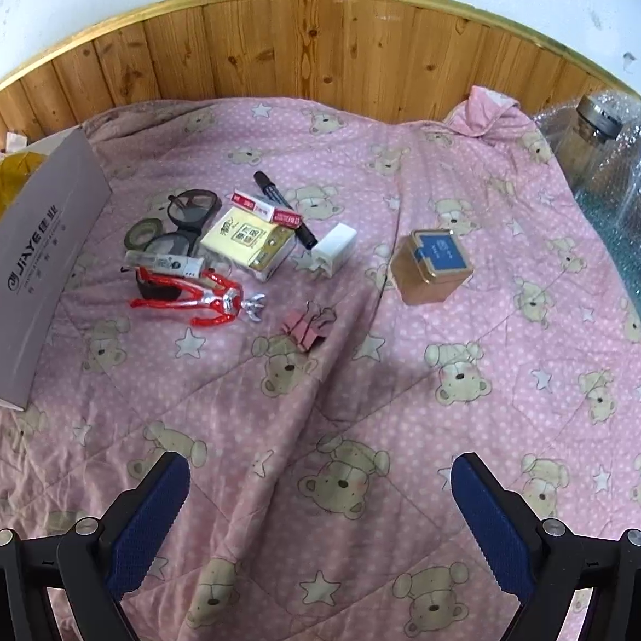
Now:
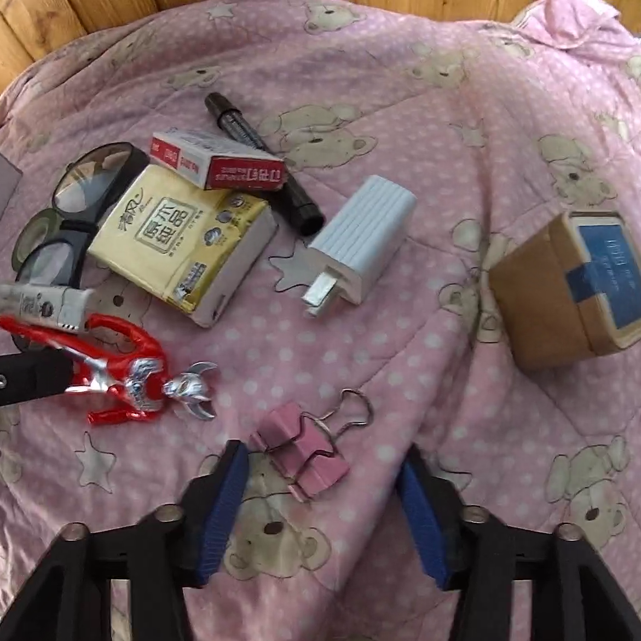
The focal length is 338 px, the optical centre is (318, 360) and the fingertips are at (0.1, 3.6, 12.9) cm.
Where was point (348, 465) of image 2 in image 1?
[325, 336]
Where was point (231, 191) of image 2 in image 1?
[279, 225]
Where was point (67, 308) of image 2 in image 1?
[189, 265]
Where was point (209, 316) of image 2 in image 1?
[265, 276]
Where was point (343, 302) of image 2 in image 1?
[324, 277]
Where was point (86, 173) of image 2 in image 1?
[183, 202]
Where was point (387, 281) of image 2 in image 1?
[344, 269]
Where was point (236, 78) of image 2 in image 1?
[270, 162]
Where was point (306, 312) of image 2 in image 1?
[308, 278]
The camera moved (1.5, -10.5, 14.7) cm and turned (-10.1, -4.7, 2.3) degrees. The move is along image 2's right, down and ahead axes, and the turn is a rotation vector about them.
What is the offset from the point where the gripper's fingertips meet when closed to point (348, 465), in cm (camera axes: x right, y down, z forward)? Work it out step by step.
Match in image 1: (325, 336)
Lens distortion: small
Without the rotation = (325, 336) rotated by (10.1, 4.7, -2.3) degrees = (351, 274)
Disparity in y = 274 - 465 = -191 px
Pixels from centre = 274 - 360 = -86 px
Depth = (focal length × move down - pixels from centre × move ahead) / disparity = (338 × (-10.5) - (-86) × 14.7) / (-191) = (-3549 - (-1264.2)) / (-191) = -2284.8 / (-191) = 12.0 cm
Right of the camera ≈ 1.1 cm
Down from the camera ≈ 3.9 cm
Offset = (right, down, depth) - fingertips = (1.1, 3.9, 12.0) - (0.1, 3.6, 12.9) = (1.0, 0.3, -0.9) cm
Is that point where the fingertips would close? yes
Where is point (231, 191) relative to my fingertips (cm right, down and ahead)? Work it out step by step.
Match in image 1: (279, 225)
Lens distortion: large, but it mostly cancels out here
Without the rotation = (279, 225) rotated by (10.1, 4.7, -2.3) degrees = (298, 152)
Disparity in x = 298 - 231 = 67 px
Pixels from centre = 298 - 318 = -20 px
Depth = (focal length × move right - pixels from centre × move ahead) / disparity = (338 × 1.5 - (-20) × 14.7) / 67 = (507 - (-294)) / 67 = 801 / 67 = 12.0 cm
Right of the camera ≈ -3.5 cm
Down from the camera ≈ -6.8 cm
Offset = (right, down, depth) - fingertips = (-3.5, -6.8, 12.0) - (0.1, 3.6, 12.9) = (-3.6, -10.4, -0.9) cm
Is that point where the fingertips would close? no
